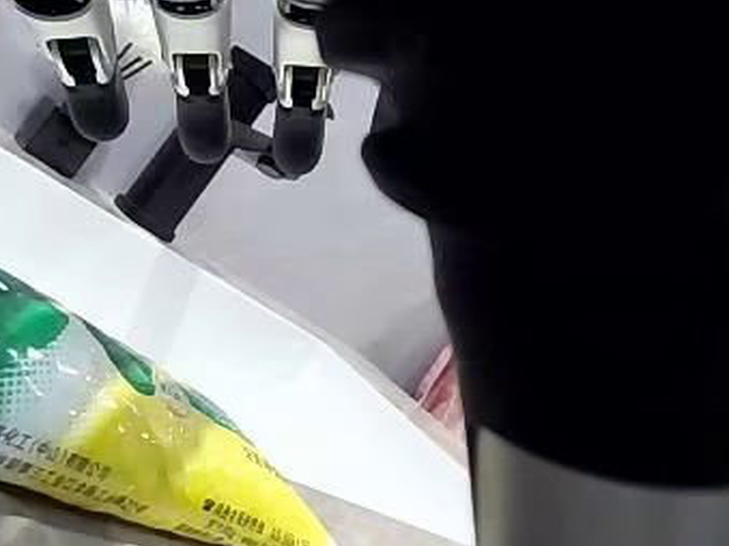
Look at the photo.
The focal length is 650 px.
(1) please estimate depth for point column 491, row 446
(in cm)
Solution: 6.5 cm
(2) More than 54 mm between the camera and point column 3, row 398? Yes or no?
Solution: Yes
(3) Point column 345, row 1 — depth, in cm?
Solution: 6.0 cm
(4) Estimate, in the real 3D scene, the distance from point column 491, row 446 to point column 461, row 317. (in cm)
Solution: 1.2 cm
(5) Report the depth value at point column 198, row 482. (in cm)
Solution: 12.2 cm
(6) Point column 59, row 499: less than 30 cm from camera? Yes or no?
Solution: Yes
